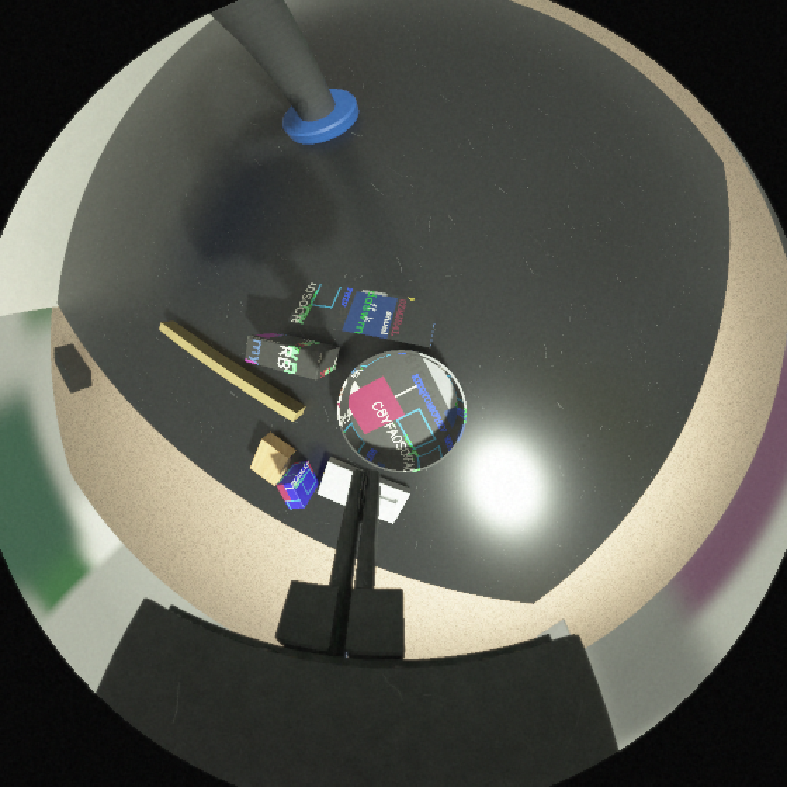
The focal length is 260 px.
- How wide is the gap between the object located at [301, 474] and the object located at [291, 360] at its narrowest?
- 114 mm
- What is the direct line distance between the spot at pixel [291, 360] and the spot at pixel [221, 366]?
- 112 mm
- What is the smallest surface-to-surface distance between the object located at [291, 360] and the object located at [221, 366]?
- 34 mm
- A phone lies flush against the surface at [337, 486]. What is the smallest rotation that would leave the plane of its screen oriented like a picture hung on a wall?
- 90 deg
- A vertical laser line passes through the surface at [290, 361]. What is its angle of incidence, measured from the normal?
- 0 deg
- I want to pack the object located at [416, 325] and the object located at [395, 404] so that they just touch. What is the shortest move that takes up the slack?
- 6 mm
